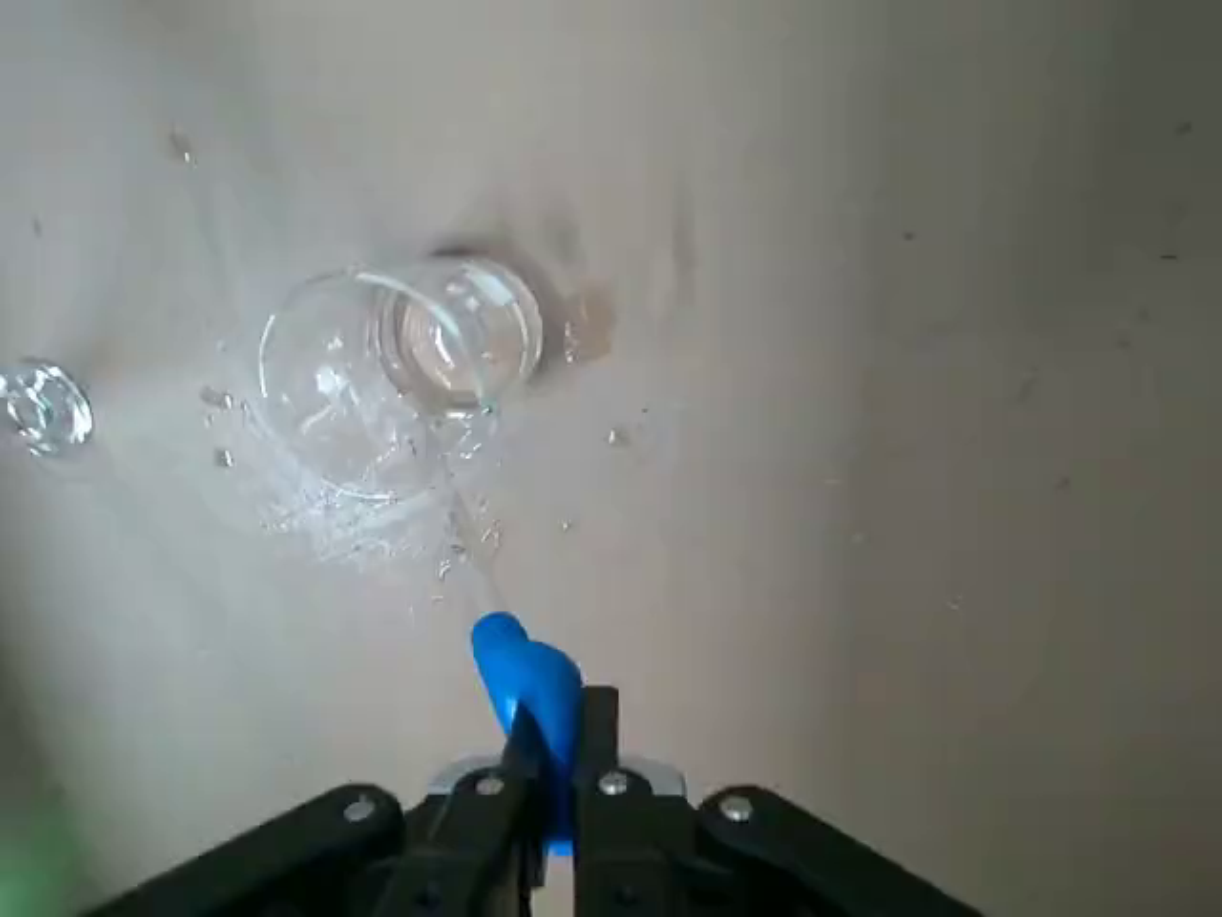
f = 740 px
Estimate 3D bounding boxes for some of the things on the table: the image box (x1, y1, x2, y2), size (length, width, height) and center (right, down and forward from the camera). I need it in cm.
1. clear glass jar: [258, 256, 542, 499], [17.2, 9.2, 11.5], [-11.7, -2.6, 35.9] cm

